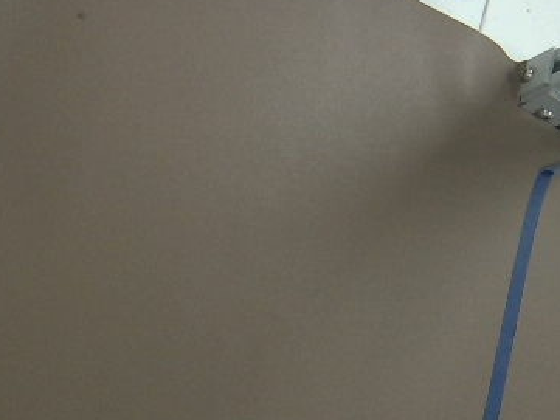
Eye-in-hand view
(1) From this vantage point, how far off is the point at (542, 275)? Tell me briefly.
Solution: Approximately 43.2cm.
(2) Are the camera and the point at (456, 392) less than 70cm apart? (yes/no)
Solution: yes
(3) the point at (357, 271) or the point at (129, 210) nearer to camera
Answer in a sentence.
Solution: The point at (129, 210) is closest.
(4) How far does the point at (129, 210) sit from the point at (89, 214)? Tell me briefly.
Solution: roughly 1.9cm
